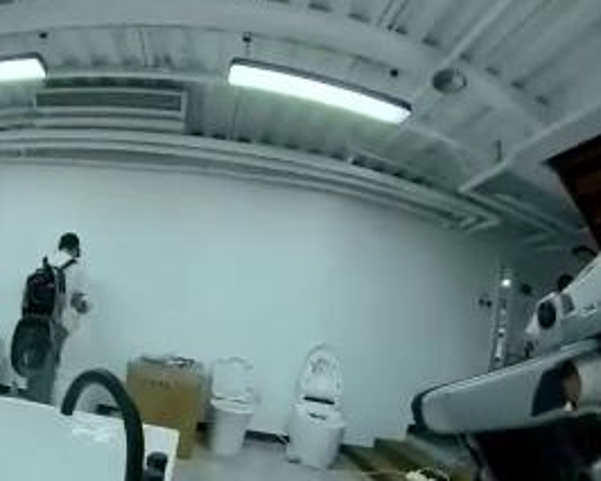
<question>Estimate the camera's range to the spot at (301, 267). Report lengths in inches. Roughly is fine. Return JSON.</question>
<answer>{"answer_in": 133}</answer>
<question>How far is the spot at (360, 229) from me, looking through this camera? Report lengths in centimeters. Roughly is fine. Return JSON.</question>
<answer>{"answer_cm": 366}</answer>
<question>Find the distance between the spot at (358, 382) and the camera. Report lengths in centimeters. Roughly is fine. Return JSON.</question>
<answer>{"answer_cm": 330}</answer>
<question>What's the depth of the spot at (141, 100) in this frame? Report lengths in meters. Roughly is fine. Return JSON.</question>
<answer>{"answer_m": 2.54}</answer>
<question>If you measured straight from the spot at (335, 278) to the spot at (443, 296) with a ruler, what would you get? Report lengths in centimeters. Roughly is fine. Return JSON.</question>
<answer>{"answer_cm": 126}</answer>
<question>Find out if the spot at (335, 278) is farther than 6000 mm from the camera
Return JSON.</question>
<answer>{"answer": false}</answer>
